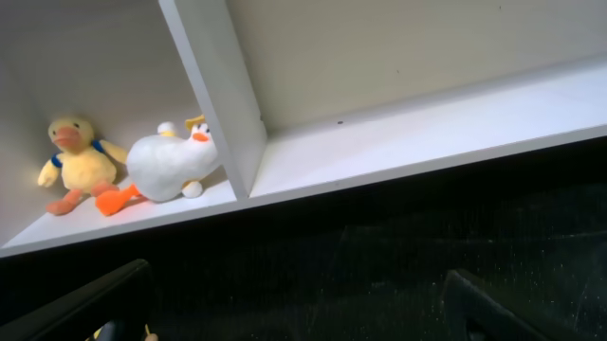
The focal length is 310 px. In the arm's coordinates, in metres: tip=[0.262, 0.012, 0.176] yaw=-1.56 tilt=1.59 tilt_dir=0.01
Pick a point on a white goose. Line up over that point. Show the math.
White goose: at (172, 165)
Going straight down, the gripper lands: below the image
Error right in the image ≈ -0.160 m
Error up in the image ≈ 0.226 m
Image right, in the arm's axes = (cos(yaw), sin(yaw)) = (cos(-1.56), sin(-1.56)) = (0.011, -1.000)
Image up, in the arm's axes = (-sin(yaw), cos(yaw)) = (1.000, 0.011)
Move = error right × image right + error up × image up = -0.160 × (0.011, -1.000) + 0.226 × (1.000, 0.011) = (0.224, 0.162) m
New position = tip + move = (0.262, 0.012) + (0.224, 0.162) = (0.486, 0.174) m
Distance to move = √(0.224² + 0.162²) = 0.276 m
Lined up already (within 0.02 m)? 0.276 ≥ 0.02, so no
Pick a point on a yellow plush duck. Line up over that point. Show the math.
Yellow plush duck: at (77, 156)
Going straight down, the gripper lands: below the image
Error right in the image ≈ -0.323 m
Error up in the image ≈ 0.299 m
Image right, in the arm's axes = (cos(yaw), sin(yaw)) = (cos(-1.56), sin(-1.56)) = (0.011, -1.000)
Image up, in the arm's axes = (-sin(yaw), cos(yaw)) = (1.000, 0.011)
Move = error right × image right + error up × image up = -0.323 × (0.011, -1.000) + 0.299 × (1.000, 0.011) = (0.295, 0.326) m
New position = tip + move = (0.262, 0.012) + (0.295, 0.326) = (0.557, 0.338) m
Distance to move = √(0.295² + 0.326²) = 0.440 m
Lined up already (within 0.02 m)? 0.440 ≥ 0.02, so no
